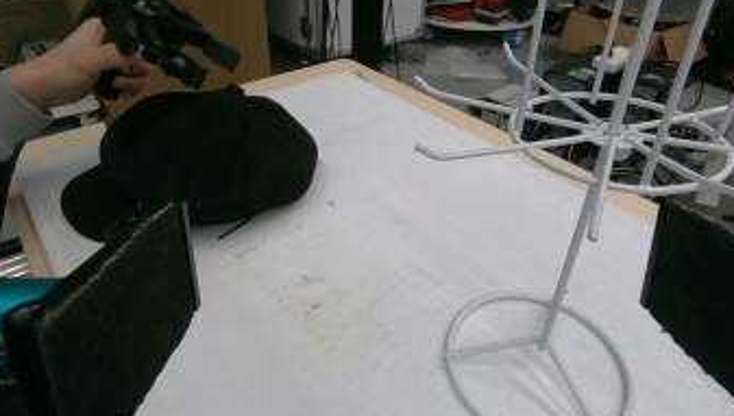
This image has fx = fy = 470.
> Depth to the surface at (203, 373), please. Answer in mm.
348 millimeters.
> Is the cap seen at (194, 160) at a shallower depth than the surface at (512, 160)?
Yes.
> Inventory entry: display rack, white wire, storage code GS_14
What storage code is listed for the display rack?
GS_14
> how far between the cap seen at (194, 160) and the surface at (120, 197)
Answer in mm.
97 millimeters.
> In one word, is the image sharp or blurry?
Blurry
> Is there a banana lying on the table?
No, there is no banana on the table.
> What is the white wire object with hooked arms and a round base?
It is a wire display stand.
> Could you estimate how far the surface at (120, 197) is from the camera? Answer in mm.
481 millimeters.
